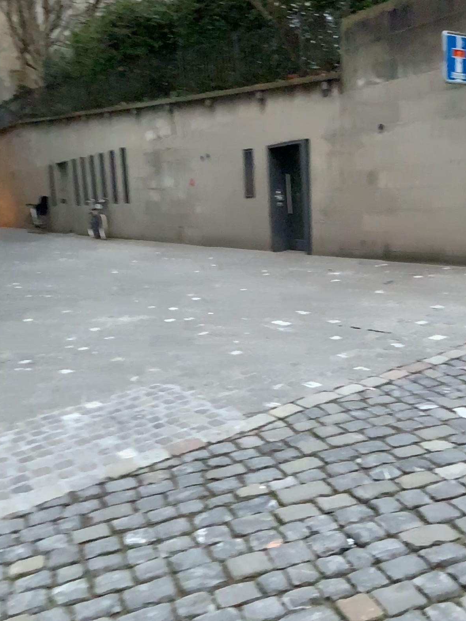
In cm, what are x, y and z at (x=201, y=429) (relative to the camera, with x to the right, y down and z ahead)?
(-18, 67, 355)

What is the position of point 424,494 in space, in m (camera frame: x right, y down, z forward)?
(0.79, 0.76, 2.59)

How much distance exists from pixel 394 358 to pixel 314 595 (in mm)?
2688

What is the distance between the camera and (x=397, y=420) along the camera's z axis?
3418 millimetres

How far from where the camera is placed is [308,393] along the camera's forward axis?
3.97 meters

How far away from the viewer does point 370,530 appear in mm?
2373

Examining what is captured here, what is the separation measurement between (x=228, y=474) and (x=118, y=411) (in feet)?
3.93

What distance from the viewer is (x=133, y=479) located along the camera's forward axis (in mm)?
3038

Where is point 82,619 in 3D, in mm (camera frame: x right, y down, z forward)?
(-490, 1009, 2050)

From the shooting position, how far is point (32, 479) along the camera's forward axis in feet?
10.3

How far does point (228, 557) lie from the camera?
2.30 meters

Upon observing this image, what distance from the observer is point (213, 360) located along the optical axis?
4821 mm

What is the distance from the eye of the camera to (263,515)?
2572 millimetres

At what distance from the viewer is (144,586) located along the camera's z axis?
7.16 feet

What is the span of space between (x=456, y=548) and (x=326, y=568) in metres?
0.47

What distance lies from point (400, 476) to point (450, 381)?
54.2 inches
